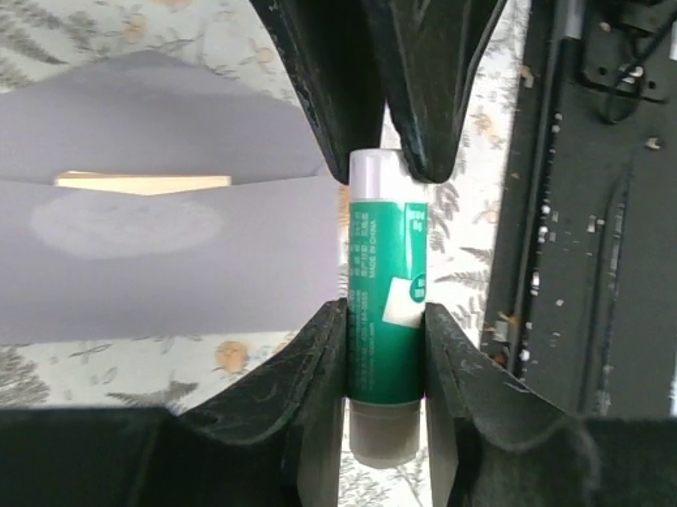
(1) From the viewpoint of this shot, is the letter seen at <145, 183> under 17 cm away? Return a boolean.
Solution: false
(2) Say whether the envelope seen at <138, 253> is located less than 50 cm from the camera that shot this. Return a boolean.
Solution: true
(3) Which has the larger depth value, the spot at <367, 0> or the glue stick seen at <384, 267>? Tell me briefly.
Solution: The glue stick seen at <384, 267> lies farther out.
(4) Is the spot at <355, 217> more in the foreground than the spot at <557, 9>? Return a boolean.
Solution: true
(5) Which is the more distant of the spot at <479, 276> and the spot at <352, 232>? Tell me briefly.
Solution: It would be the spot at <479, 276>.
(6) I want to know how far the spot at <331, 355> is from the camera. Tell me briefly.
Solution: Somewhere near 10.8 cm.
